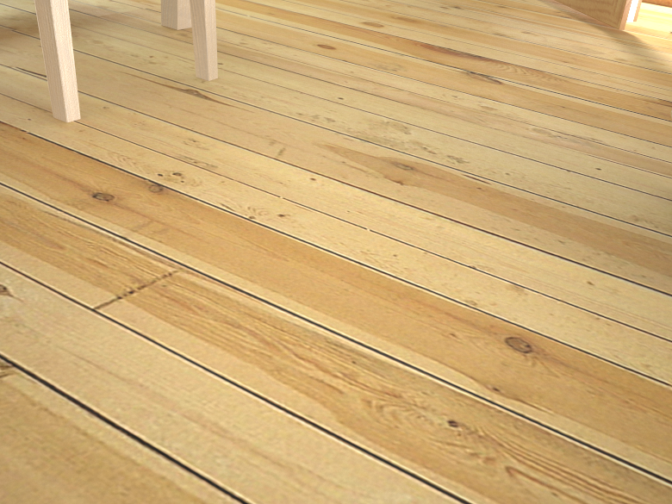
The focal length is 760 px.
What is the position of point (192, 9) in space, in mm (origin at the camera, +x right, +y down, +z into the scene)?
(-254, -428, 1335)

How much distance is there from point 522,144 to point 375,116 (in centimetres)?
25

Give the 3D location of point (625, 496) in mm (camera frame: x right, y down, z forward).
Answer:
(218, 183, 580)

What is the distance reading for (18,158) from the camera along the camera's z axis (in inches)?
39.8

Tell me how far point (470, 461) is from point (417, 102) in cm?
90

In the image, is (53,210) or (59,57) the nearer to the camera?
(53,210)

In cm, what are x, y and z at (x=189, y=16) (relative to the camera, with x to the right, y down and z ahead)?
(-33, -53, 169)

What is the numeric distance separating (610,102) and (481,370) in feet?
3.22

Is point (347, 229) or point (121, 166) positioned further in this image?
point (121, 166)

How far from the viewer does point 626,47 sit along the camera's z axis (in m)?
1.95

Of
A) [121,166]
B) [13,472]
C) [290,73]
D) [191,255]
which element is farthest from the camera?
[290,73]

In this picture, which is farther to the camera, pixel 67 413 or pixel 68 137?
pixel 68 137

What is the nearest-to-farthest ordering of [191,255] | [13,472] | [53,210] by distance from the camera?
[13,472], [191,255], [53,210]

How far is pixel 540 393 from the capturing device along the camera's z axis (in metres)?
0.68

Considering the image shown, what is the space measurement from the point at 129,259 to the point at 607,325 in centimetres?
50

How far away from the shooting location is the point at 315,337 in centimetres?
72

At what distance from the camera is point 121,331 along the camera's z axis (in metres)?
0.70

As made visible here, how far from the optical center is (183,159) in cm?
106

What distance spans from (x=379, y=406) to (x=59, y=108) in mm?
746

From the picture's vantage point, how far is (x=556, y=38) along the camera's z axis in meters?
1.98

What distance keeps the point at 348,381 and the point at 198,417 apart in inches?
5.3

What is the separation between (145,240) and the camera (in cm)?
85

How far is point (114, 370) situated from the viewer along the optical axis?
2.15 feet
